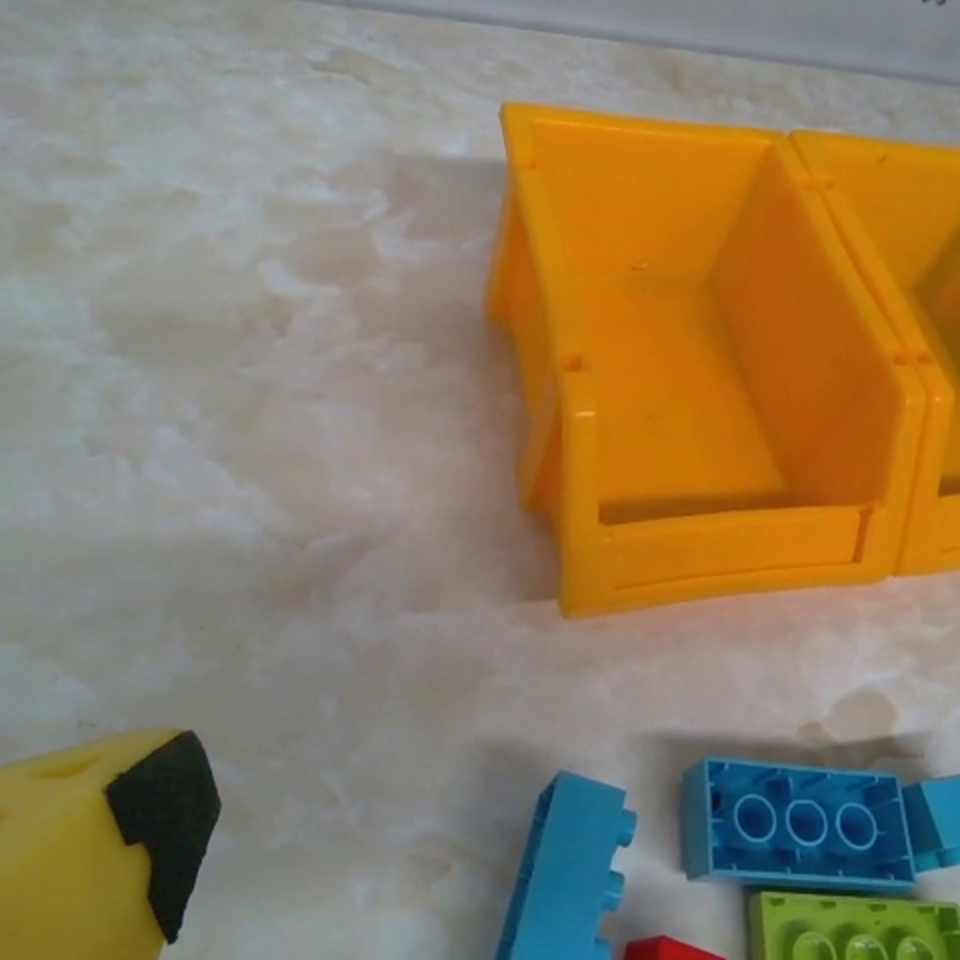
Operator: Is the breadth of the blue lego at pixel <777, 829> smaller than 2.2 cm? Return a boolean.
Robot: False
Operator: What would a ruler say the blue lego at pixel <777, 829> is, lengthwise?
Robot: 6.7 cm.
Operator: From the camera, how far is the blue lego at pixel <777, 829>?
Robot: 22.8 cm.
